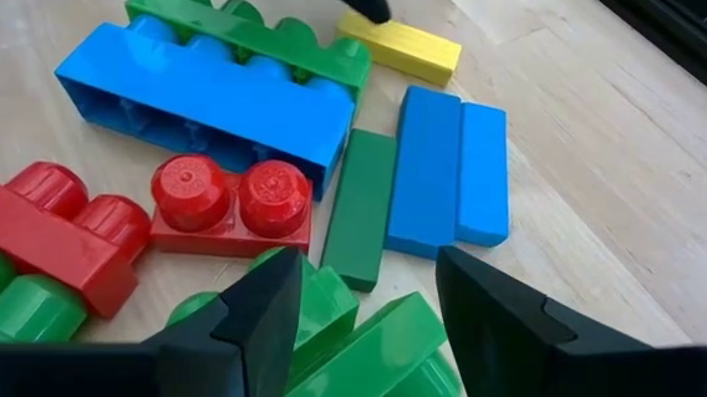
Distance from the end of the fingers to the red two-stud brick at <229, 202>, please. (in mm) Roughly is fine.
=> 74 millimeters
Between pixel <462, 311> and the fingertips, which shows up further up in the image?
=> the fingertips
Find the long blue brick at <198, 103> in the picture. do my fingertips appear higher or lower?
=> lower
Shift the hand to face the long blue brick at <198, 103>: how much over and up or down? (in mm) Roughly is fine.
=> 68 millimeters to the left, 30 millimeters up
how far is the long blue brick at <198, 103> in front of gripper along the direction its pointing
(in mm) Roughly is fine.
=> 80 millimeters
